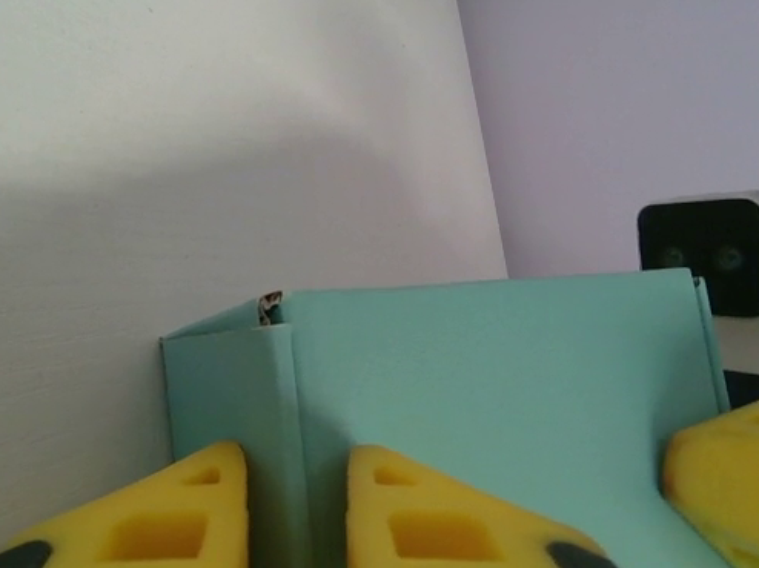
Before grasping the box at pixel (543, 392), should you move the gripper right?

yep

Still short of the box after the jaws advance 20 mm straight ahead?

yep

